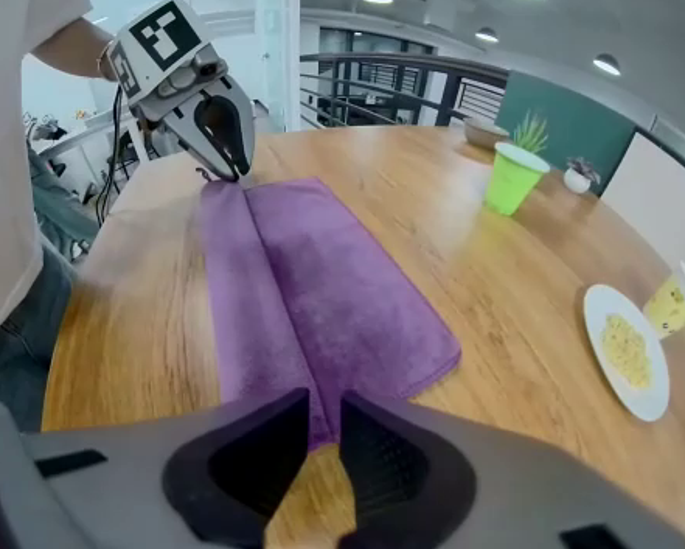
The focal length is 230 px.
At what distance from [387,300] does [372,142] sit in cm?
36.7

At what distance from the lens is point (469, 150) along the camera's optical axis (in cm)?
45.3

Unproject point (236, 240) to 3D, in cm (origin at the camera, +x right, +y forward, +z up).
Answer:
(-9.6, 19.9, 3.1)

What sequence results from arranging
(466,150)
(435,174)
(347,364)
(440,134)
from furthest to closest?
(440,134) > (466,150) > (435,174) > (347,364)

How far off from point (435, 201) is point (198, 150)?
284mm

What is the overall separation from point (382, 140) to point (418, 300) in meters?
0.383

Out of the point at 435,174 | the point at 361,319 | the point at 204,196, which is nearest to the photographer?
the point at 361,319

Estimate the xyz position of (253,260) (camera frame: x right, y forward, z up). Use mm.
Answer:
(-73, 184, 12)

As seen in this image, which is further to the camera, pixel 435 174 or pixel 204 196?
pixel 435 174

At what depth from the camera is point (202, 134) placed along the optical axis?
0.664ft

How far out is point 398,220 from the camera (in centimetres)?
24.9

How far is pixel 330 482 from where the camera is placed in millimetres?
97

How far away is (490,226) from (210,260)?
1.004 ft

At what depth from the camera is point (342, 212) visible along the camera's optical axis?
251mm

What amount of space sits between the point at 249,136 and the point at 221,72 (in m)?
0.080

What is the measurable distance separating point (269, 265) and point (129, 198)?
29.6cm

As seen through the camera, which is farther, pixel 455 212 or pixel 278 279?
pixel 455 212

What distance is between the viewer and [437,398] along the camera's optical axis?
130 mm

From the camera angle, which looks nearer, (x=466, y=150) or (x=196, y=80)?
(x=196, y=80)

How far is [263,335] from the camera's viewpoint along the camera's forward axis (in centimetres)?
14.6

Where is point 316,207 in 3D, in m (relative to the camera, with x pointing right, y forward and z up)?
(-0.029, 0.255, 0.075)

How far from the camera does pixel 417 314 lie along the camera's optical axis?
169 mm

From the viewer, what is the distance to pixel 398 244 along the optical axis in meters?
0.221
